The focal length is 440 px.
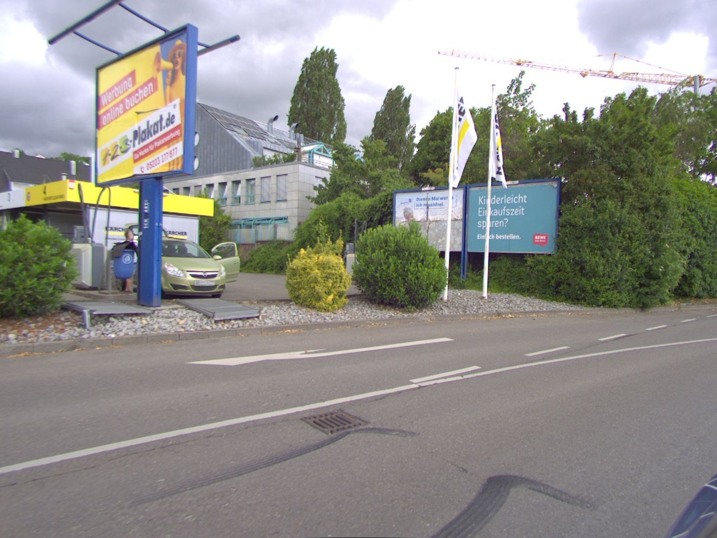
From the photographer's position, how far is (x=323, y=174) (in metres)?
33.3

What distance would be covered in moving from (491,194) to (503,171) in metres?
1.08

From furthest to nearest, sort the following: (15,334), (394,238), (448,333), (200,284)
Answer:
(394,238), (200,284), (448,333), (15,334)

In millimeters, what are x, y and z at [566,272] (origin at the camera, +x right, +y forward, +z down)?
(7517, 16025, 119)

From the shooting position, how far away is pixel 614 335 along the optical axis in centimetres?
1012

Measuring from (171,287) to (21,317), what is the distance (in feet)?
10.5

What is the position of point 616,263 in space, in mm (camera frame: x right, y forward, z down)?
(8819, 15112, -183)

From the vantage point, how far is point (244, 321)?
8.82 meters

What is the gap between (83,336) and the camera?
6.95 m

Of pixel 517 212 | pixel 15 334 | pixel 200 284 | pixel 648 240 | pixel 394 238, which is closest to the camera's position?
pixel 15 334

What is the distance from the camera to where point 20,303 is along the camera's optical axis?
698 cm

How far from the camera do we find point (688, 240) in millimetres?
17458

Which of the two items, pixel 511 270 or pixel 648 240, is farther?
pixel 511 270

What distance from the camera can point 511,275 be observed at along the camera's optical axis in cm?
1810

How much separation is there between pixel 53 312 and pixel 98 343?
1489mm

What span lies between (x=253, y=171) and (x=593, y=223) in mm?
25612

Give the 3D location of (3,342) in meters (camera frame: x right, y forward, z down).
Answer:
(-5.07, 6.41, 1.01)

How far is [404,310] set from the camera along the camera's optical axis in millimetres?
11594

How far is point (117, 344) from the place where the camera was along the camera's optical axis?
7.08 metres

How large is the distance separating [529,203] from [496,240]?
1.89m

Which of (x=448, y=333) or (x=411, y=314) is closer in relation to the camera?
(x=448, y=333)

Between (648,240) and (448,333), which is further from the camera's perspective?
(648,240)

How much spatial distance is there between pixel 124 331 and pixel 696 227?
2076cm
